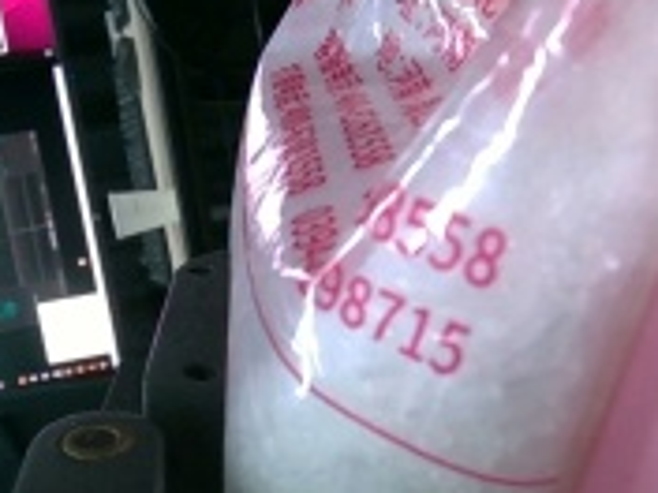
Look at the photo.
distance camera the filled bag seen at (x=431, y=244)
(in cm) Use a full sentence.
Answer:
Relative to the camera, the filled bag seen at (x=431, y=244) sits at a depth of 6.5 centimeters.
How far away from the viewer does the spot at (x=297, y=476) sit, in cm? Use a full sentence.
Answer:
The spot at (x=297, y=476) has a depth from the camera of 7.1 centimeters.
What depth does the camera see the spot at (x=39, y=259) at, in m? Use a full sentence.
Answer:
From the lens, the spot at (x=39, y=259) is about 1.957 meters away.
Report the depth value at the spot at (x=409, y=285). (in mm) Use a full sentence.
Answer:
The spot at (x=409, y=285) lies at roughly 66 millimeters from the camera.
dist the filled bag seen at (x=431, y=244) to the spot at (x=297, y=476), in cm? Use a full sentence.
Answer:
As the crow flies, the filled bag seen at (x=431, y=244) to the spot at (x=297, y=476) is 2.4 centimeters.
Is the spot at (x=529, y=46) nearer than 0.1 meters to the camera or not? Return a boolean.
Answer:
true
